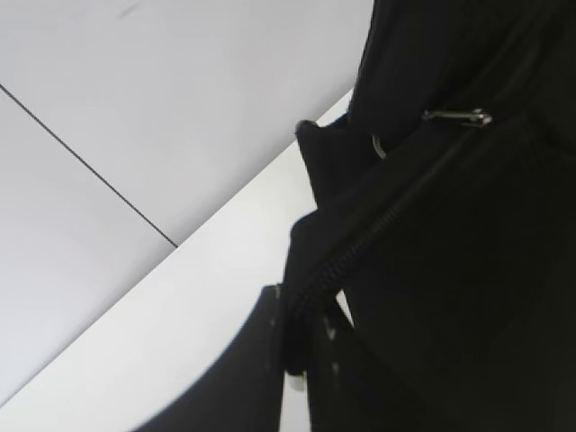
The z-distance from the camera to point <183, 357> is 40.4 centimeters.
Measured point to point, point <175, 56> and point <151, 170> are 12.9 centimeters apart.
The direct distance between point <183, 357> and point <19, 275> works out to 20.6 centimeters.
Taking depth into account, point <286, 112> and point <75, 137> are 25.1 centimeters apart.
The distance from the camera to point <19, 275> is 46.5 centimeters.
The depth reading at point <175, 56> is 45.6 centimeters.
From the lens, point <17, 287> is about 46.9 centimeters away.
